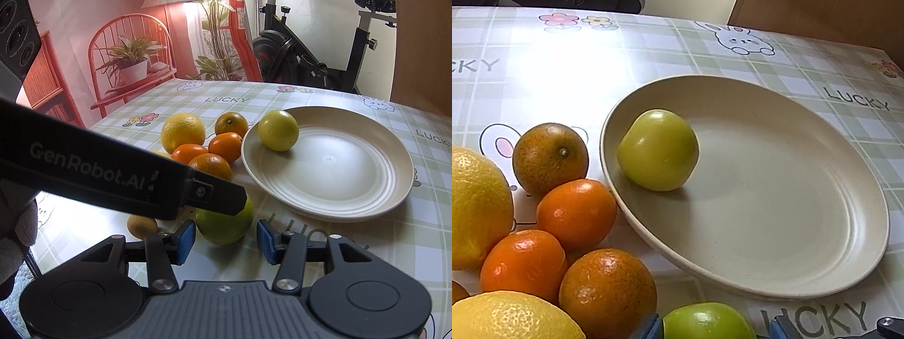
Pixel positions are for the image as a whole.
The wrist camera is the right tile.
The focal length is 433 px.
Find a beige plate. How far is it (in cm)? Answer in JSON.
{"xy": [781, 249], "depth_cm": 25.6}
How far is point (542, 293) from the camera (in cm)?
16.8
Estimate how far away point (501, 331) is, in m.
0.129
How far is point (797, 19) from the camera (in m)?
0.616
